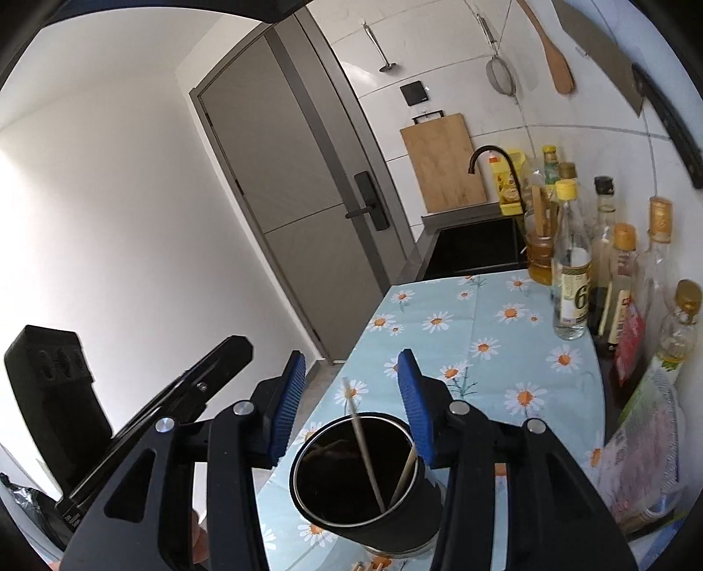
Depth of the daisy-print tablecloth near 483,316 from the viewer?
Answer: Maybe 48.4cm.
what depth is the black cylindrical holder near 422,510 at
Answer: It's 14.8cm away.
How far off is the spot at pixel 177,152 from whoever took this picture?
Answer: Its depth is about 117.7cm.
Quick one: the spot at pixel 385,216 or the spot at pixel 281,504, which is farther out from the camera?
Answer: The spot at pixel 385,216 is deeper.
